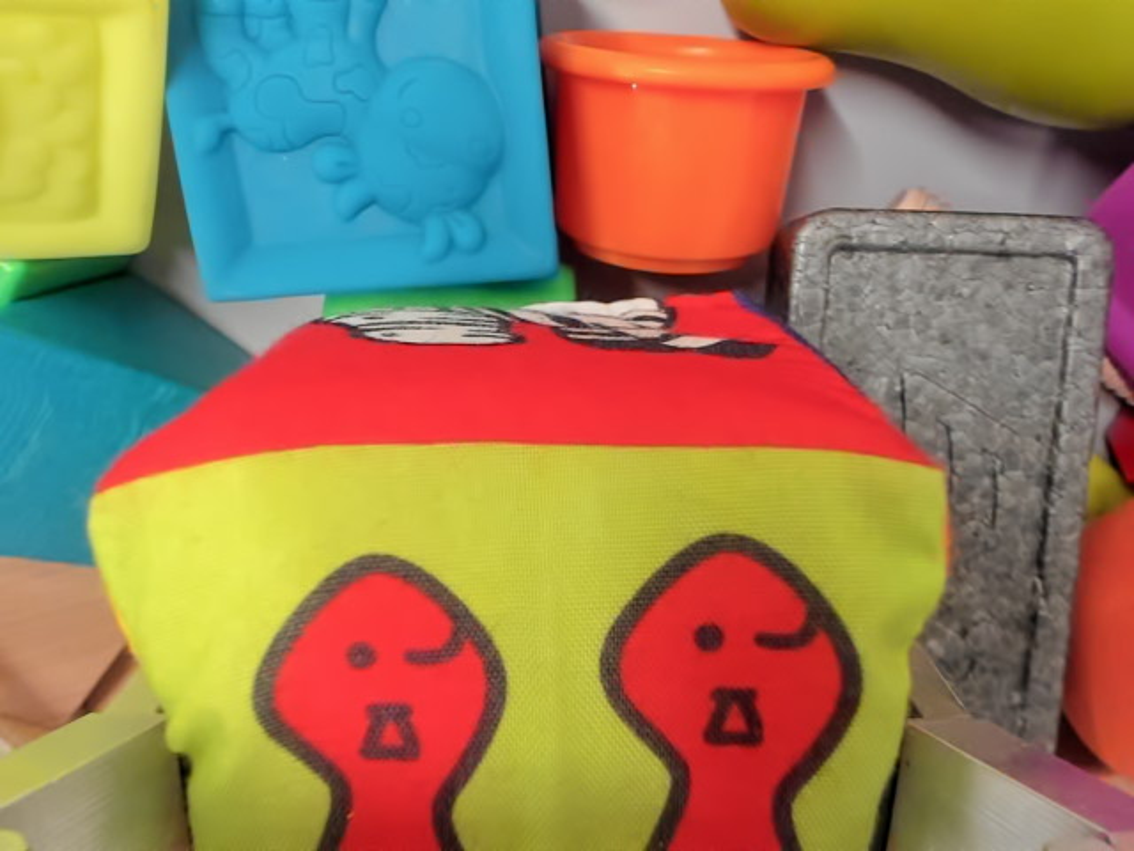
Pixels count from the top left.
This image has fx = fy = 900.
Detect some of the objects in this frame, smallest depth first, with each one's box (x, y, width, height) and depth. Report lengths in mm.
1. yellow plastic block: [0, 0, 168, 259]; 128 mm
2. blue plastic block: [168, 0, 390, 300]; 136 mm
3. orange plastic cup: [542, 30, 293, 243]; 146 mm
4. gray stone-textured block: [769, 211, 342, 535]; 147 mm
5. green plastic block: [324, 266, 252, 51]; 154 mm
6. blue plastic block: [0, 277, 248, 287]; 155 mm
7. green plastic block: [0, 257, 131, 50]; 158 mm

